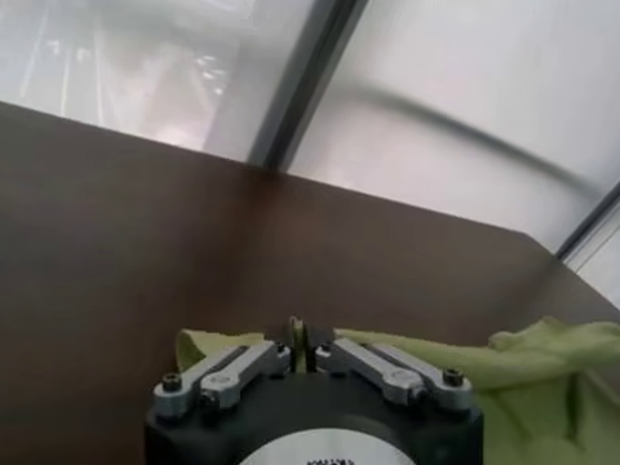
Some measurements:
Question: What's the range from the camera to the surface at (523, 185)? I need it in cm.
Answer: Roughly 127.6 cm

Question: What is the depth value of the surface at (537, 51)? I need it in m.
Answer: Roughly 0.978 m

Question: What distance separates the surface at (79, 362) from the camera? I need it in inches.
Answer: Roughly 10.3 in

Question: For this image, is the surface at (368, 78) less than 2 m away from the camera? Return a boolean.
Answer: True

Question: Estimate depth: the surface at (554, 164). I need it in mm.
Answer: Roughly 1268 mm

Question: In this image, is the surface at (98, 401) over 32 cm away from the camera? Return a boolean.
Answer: False

